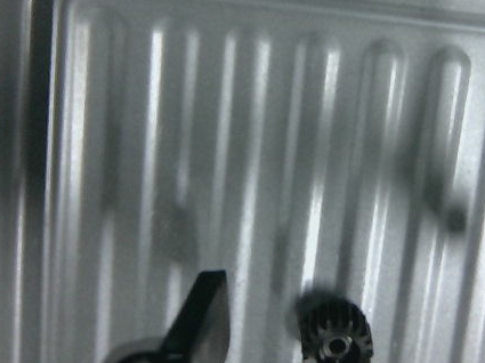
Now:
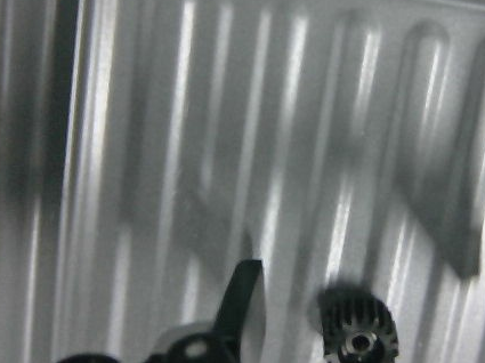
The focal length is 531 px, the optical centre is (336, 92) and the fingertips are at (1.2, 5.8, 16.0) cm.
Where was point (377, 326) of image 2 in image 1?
[351, 329]
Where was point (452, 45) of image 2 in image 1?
[407, 60]
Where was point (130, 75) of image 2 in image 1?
[104, 105]
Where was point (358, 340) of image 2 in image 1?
[335, 344]
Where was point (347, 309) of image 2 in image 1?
[322, 315]
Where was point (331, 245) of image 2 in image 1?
[305, 255]
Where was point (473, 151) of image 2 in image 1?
[433, 158]
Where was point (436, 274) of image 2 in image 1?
[405, 276]
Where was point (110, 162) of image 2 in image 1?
[88, 188]
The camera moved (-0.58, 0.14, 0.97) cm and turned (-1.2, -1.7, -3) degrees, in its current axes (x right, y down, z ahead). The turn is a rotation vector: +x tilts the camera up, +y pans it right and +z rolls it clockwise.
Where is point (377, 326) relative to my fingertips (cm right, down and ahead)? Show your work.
Same point in image 1: (351, 329)
Lens distortion: small
Corrected for the turn = (351, 329) rotated by (1.2, 1.7, 3) degrees = (355, 317)
Parallax in x = 355 − 377 = -22 px
Pixels from centre = 355 − 336 = 19 px
Depth = (focal length × move right − pixels from centre × move ahead) ÷ parallax = (531 × (-0.58) − 19 × 0.97) ÷ (-22) = (-307.98 − 18.43) ÷ (-22) = -326.41 ÷ (-22) = 14.8 cm
Right of the camera = (x − centre x) × depth ÷ focal length = (377 − 336) × 14.8 ÷ 531 = 1.1 cm
Down from the camera = (y − centre y) × depth ÷ focal length = (326 − 92) × 14.8 ÷ 531 = 6.5 cm
Offset = (right, down, depth) − fingertips = (1.1, 6.5, 14.8) − (1.2, 5.8, 16.0) = (-0.1, 0.7, -1.2) cm
Between the fingers? yes
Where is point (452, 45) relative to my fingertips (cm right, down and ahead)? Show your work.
Same point in image 1: (407, 60)
Lens distortion: small
Corrected for the turn = (407, 60) rotated by (1.2, 1.7, 3) degrees = (425, 53)
Parallax in x = 425 − 452 = -27 px
Pixels from centre = 425 − 336 = 89 px
Depth = (focal length × move right − pixels from centre × move ahead) ÷ parallax = (531 × (-0.58) − 89 × 0.97) ÷ (-27) = (-307.98 − 86.33) ÷ (-27) = -394.31 ÷ (-27) = 14.6 cm
Right of the camera = (x − centre x) × depth ÷ focal length = (452 − 336) × 14.6 ÷ 531 = 3.2 cm
Down from the camera = (y − centre y) × depth ÷ focal length = (45 − 92) × 14.6 ÷ 531 = -1.3 cm
Offset = (right, down, depth) − fingertips = (3.2, -1.3, 14.6) − (1.2, 5.8, 16.0) = (2.0, -7.1, -1.4) cm
Between the fingers? no
